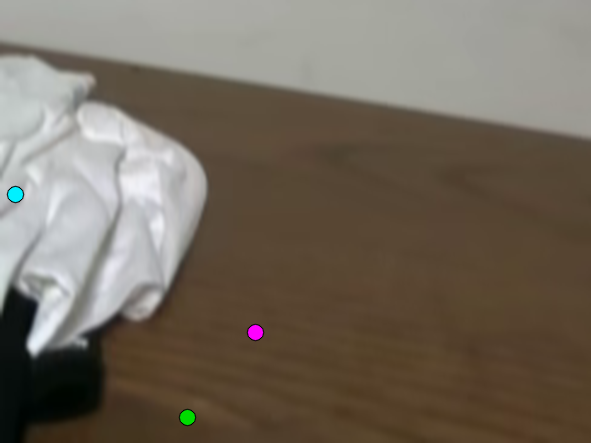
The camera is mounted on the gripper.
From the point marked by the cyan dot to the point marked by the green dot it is 0.15 m.
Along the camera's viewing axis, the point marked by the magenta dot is 0.37 m out.
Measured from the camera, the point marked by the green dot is 0.32 m away.
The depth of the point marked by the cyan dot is 0.40 m.
